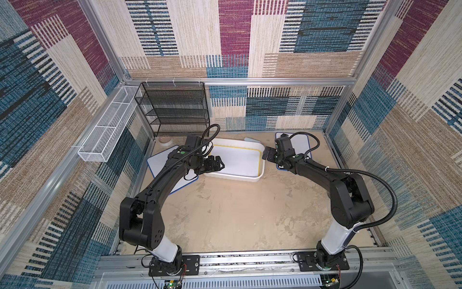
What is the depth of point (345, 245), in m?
0.590
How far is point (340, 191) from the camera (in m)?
0.488
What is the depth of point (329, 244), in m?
0.632
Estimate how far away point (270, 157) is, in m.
0.873
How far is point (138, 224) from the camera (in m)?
0.471
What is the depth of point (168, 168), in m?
0.558
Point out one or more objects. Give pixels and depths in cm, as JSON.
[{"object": "aluminium front rail", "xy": [274, 264], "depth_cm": 76.6}, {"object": "tape roll", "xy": [165, 141], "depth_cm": 118.5}]
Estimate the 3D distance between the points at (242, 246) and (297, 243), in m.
0.244
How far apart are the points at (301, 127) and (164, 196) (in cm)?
104.9
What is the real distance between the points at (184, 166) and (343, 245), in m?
0.580
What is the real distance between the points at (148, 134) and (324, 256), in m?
1.171
